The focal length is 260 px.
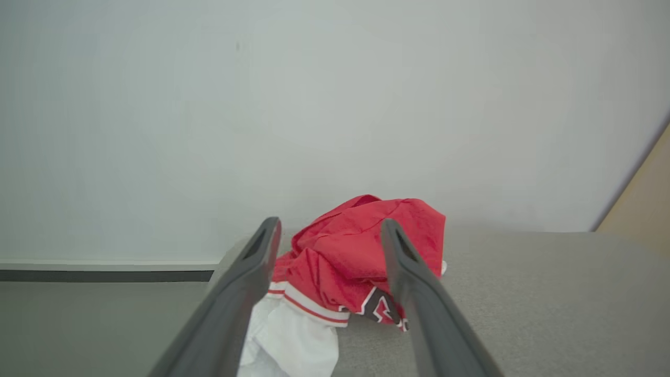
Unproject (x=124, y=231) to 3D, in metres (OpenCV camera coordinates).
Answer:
(-0.507, 0.057, 0.603)

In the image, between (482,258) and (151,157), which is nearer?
(482,258)

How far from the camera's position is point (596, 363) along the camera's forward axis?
0.816ft

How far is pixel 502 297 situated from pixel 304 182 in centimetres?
46.6

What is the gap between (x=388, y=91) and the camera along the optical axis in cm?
56.9

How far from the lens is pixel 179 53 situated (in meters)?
0.458

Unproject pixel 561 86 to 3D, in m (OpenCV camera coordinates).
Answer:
(0.598, -0.321, 0.644)

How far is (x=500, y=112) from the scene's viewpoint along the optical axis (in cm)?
64.8

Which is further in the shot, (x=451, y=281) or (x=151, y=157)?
(x=151, y=157)

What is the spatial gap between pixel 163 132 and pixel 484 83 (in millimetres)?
730

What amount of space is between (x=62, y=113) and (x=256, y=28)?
404 millimetres

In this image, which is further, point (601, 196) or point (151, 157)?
point (601, 196)

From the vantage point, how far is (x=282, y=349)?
22.2 cm

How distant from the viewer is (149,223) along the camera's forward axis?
0.606m

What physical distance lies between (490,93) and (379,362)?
0.668 meters

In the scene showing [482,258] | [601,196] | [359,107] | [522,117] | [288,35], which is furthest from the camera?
[601,196]

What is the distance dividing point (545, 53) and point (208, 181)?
86.6 centimetres

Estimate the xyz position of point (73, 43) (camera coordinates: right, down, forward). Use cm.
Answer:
(-45.6, -28.6, 41.3)

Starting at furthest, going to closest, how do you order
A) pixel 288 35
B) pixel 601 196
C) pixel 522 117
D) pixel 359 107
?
pixel 601 196 → pixel 522 117 → pixel 359 107 → pixel 288 35

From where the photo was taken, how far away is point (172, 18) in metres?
0.430

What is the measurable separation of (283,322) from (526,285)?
0.337m

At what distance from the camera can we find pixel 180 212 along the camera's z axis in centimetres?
61.0

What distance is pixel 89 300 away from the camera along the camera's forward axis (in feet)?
1.954
